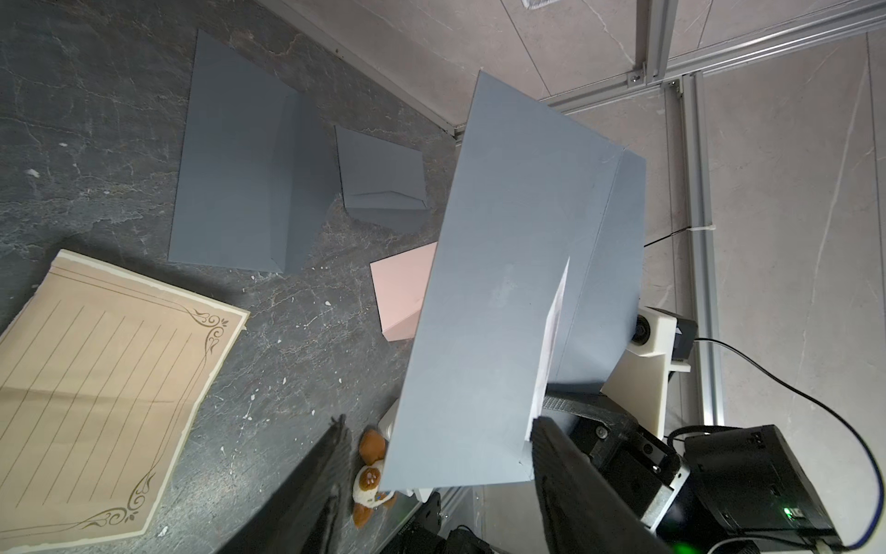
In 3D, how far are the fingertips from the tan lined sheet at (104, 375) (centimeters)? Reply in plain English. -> From the end effector fingertips to the tan lined sheet at (104, 375) it is 30.9 cm.
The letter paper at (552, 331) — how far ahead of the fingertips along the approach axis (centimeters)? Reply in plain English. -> The fingertips would come level with the letter paper at (552, 331) after a forward move of 9.8 cm.
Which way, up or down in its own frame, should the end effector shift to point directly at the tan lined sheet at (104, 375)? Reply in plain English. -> To aim directly at the tan lined sheet at (104, 375), the end effector must shift, in its own frame, down.
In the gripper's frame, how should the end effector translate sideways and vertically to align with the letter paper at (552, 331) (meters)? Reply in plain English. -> To line the gripper up with the letter paper at (552, 331) in its own frame, it should move 0.072 m right and 0.038 m down.
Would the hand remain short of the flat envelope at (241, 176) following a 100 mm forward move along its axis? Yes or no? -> yes
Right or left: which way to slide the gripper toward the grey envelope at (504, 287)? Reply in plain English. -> Measured against the claw, the grey envelope at (504, 287) lies right.
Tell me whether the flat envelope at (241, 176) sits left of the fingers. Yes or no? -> yes
